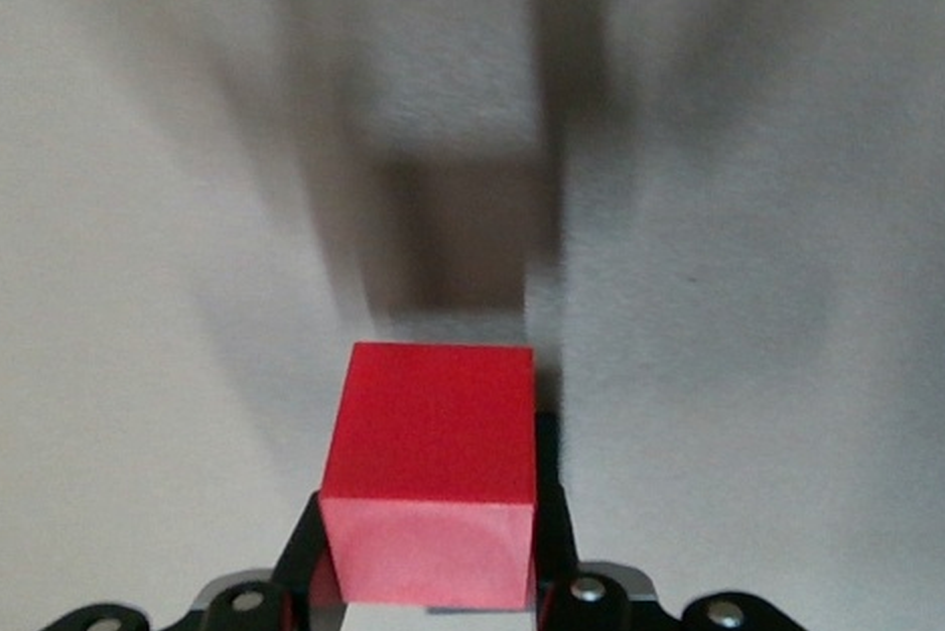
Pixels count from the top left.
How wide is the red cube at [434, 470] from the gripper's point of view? 3.5 centimetres
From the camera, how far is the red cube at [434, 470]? 13.0 centimetres
